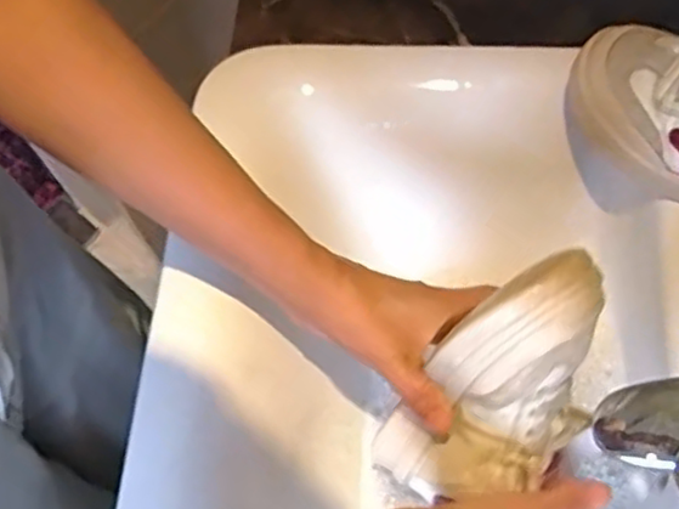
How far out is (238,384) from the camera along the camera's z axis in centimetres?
46.8

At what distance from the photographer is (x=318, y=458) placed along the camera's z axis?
493 mm

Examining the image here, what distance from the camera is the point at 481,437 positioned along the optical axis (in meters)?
0.397

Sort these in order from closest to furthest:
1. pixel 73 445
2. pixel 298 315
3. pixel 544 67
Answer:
pixel 298 315 < pixel 544 67 < pixel 73 445

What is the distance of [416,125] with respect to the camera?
1.783 ft

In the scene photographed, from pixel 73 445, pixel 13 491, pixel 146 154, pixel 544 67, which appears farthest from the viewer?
pixel 73 445

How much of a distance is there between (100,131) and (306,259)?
11.8 centimetres

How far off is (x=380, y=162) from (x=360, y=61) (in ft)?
0.232

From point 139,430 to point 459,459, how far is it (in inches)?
6.99

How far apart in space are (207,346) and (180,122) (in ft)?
0.481

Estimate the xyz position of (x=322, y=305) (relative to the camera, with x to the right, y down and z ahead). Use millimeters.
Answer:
(-8, 27, 408)

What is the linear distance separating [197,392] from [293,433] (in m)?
0.067

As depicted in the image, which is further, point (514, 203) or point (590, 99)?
point (514, 203)

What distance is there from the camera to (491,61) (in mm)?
541

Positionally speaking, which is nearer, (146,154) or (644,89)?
(146,154)

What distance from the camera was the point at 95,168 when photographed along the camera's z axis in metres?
0.371

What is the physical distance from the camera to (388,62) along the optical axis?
1.793ft

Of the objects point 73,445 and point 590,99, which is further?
point 73,445

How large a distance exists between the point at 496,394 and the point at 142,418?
199 mm

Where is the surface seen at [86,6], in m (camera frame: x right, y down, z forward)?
(-0.109, -0.107, 0.347)

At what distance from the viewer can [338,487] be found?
0.498m

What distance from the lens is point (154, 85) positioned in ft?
1.223

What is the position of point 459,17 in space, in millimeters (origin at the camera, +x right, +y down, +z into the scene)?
(105, -206, 687)
